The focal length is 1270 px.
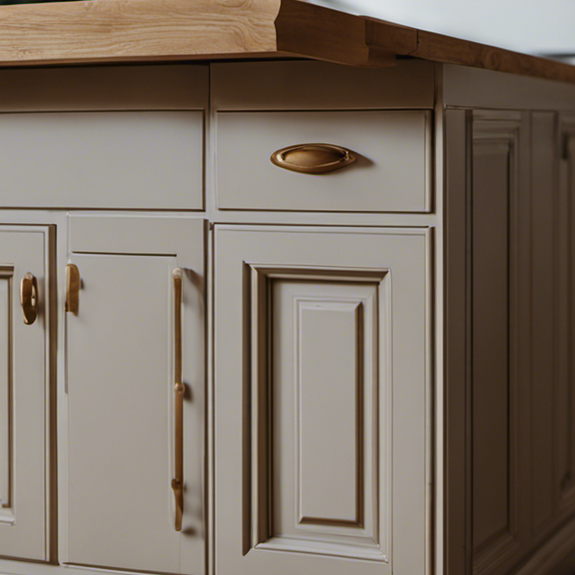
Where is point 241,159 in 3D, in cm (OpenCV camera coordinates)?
(-6, -17, 173)

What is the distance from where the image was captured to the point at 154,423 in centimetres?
181

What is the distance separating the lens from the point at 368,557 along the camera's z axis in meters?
1.71

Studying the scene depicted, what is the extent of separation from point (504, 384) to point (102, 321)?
624 millimetres

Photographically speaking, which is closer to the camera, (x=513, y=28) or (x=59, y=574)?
(x=59, y=574)

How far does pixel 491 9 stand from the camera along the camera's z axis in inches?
164

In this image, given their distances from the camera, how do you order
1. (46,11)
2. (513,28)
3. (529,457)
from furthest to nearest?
(513,28), (529,457), (46,11)

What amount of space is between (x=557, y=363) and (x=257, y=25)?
1018 millimetres

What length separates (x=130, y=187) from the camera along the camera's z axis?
5.87ft

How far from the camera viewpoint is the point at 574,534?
232 cm

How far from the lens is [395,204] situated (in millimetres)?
1664

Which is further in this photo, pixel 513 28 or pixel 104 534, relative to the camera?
pixel 513 28

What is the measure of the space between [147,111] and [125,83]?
0.18ft

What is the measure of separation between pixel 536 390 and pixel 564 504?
0.29 metres

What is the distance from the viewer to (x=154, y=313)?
179 centimetres

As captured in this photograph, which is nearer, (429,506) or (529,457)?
(429,506)

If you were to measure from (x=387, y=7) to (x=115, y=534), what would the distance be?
2863mm

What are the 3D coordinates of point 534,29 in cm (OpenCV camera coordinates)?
(79, -83, 410)

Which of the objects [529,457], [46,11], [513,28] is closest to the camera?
[46,11]

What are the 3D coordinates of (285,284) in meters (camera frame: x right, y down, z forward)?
(0.00, 0.00, 1.73)

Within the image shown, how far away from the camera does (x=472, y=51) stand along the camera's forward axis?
5.69 ft

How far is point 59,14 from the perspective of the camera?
1608 mm

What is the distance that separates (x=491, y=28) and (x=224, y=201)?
264cm
